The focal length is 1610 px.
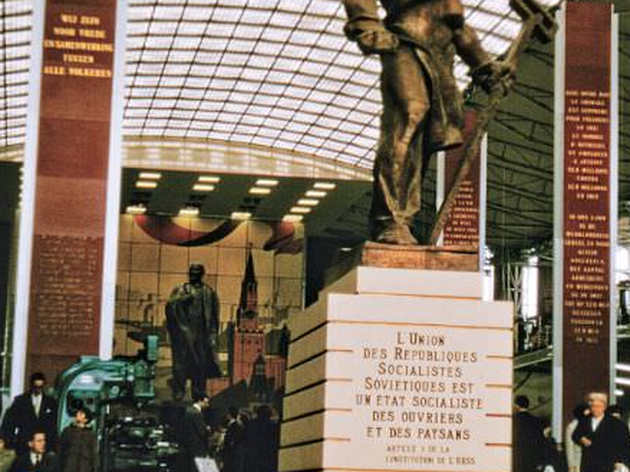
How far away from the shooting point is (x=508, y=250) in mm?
69622

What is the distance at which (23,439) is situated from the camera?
57.8ft

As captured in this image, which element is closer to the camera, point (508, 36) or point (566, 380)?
point (566, 380)

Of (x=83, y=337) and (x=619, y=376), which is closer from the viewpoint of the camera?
(x=83, y=337)

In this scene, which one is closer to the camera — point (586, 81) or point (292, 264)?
point (586, 81)

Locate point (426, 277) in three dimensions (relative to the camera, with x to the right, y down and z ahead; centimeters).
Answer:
(90, 33, 1286)

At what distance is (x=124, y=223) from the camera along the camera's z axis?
63726mm

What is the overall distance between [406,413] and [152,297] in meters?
51.7

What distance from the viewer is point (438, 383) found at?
12.6 m

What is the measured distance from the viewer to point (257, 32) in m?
52.0

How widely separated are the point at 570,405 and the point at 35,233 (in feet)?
34.2

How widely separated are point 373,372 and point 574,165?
16.0 m

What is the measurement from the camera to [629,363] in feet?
197

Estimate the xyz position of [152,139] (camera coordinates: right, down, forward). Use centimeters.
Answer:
(-621, -368, 6151)

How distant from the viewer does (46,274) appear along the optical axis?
20.0 m

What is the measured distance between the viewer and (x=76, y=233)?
20179mm

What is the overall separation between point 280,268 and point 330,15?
17575mm

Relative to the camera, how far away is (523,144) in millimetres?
55828

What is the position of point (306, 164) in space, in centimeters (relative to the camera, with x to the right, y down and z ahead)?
(-33, -278, 6217)

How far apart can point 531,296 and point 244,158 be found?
1536 centimetres

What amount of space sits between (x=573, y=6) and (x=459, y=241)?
644cm

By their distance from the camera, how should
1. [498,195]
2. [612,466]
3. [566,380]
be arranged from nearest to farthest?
[612,466] < [566,380] < [498,195]

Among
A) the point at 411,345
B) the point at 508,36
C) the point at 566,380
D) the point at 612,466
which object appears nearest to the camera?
the point at 411,345
